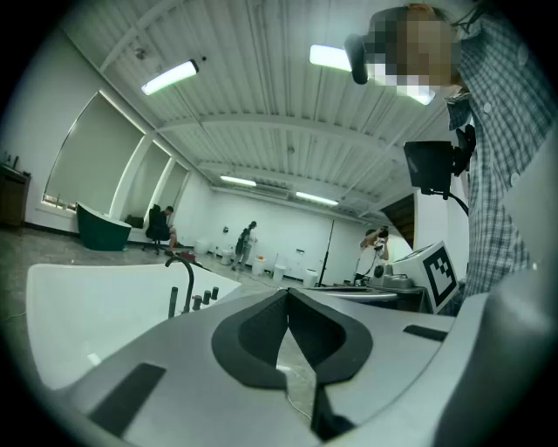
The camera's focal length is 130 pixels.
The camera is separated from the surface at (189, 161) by 3.3 meters.
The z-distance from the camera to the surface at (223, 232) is 4.8 meters.
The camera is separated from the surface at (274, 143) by 2.4 meters.
